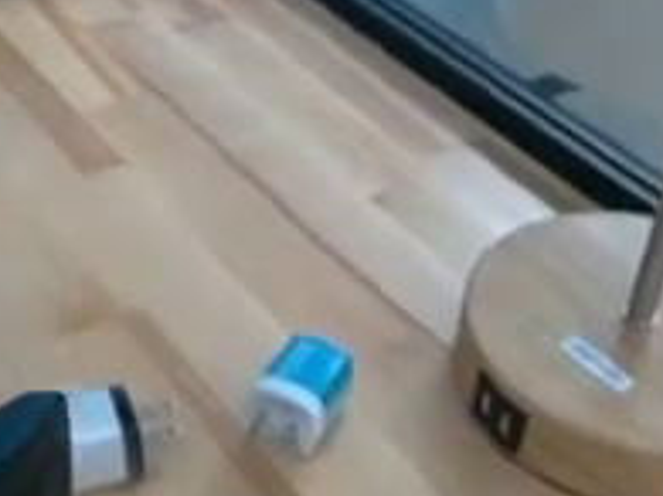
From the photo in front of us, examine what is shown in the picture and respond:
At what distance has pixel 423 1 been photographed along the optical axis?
8.296 ft

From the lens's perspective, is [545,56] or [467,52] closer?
[545,56]

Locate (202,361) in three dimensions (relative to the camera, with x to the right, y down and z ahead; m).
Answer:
(-0.053, 0.047, 0.454)

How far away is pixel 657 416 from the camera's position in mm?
405

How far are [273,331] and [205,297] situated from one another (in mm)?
36

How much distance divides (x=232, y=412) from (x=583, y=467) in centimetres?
13.5

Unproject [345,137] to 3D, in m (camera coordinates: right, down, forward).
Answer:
(0.007, -0.058, 0.589)

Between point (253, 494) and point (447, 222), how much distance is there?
0.189 metres

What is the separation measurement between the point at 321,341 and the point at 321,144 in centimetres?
17.7

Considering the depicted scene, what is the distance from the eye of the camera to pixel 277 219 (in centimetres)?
53.0

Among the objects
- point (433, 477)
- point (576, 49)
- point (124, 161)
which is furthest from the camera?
point (124, 161)

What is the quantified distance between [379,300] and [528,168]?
135 mm

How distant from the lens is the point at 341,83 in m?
0.632

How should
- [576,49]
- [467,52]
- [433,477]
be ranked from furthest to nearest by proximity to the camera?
[467,52]
[433,477]
[576,49]

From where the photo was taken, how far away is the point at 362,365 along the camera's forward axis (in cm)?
46.1

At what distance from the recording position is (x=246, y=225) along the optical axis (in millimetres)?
526

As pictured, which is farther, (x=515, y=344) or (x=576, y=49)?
(x=515, y=344)

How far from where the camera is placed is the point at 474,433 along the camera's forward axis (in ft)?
1.430

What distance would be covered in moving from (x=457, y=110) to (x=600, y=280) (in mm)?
186

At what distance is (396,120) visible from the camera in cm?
60.4

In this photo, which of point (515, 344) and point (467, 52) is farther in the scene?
point (467, 52)

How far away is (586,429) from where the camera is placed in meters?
0.399

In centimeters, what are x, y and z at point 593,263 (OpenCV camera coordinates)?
(11.0, 0.6, 46.8)
